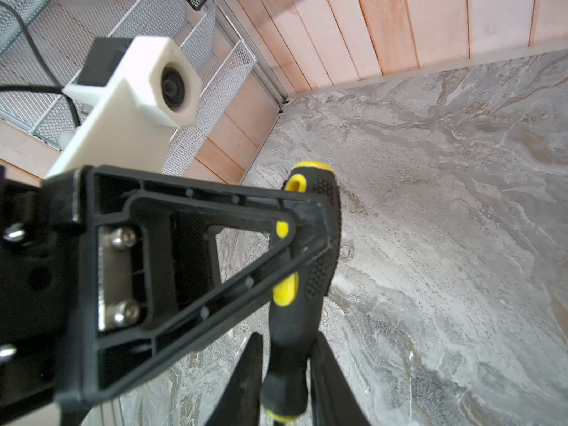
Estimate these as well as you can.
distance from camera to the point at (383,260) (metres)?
0.28m.
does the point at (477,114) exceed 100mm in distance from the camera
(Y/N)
Y.
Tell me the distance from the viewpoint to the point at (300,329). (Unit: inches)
3in.
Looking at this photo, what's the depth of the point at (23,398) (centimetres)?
7cm.
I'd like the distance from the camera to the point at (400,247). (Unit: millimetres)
273mm.
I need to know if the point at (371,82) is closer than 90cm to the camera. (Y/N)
Y.
